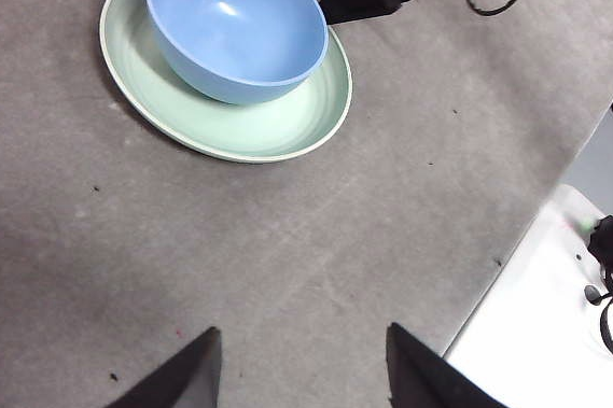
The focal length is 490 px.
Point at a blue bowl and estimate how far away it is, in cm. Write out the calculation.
Location: (240, 32)
Edges: (155, 33), (326, 33)
Size in the image = 326 - 155 = 171 px
Real size: about 13.4 cm
Distance from the camera = focal length * real size / size in the image = 490 * 13.4 / 171 = 38.4 cm
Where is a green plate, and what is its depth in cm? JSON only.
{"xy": [281, 129], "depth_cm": 40.2}
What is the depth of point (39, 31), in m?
0.358
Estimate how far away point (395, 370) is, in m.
0.108
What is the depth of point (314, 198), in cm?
38.8
